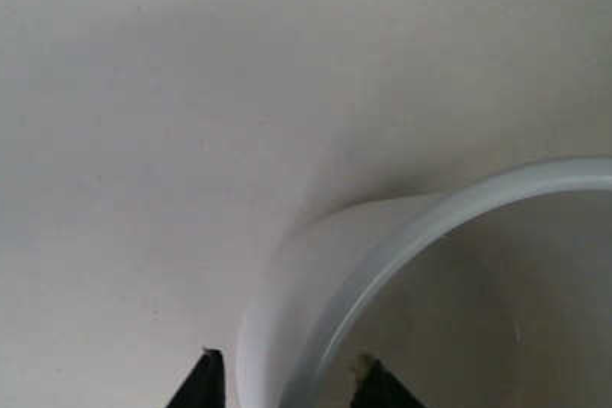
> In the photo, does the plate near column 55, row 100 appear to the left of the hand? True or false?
true
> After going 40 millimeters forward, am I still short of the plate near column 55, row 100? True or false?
true
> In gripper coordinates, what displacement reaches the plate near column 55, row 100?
57 millimeters to the left, 21 millimeters up, 86 millimeters forward
